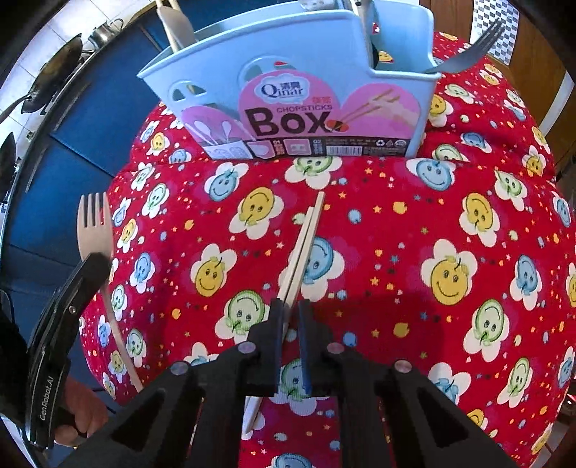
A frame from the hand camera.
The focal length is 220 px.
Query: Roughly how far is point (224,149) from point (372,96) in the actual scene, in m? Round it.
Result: 0.12 meters
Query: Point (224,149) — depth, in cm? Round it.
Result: 17 centimeters
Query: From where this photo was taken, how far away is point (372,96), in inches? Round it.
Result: 4 inches
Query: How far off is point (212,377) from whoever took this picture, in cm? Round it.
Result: 6 centimeters
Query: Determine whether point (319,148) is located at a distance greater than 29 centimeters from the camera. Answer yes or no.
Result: no
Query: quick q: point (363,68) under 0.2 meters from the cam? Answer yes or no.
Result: yes
